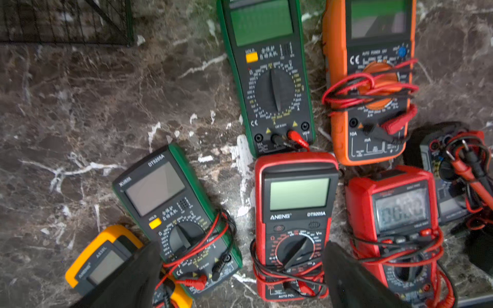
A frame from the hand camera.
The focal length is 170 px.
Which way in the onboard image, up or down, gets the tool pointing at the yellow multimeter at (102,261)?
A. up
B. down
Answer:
B. down
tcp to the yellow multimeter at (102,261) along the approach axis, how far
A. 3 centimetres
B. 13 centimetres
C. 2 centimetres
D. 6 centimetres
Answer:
D. 6 centimetres
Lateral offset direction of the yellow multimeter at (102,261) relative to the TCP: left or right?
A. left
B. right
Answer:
A. left
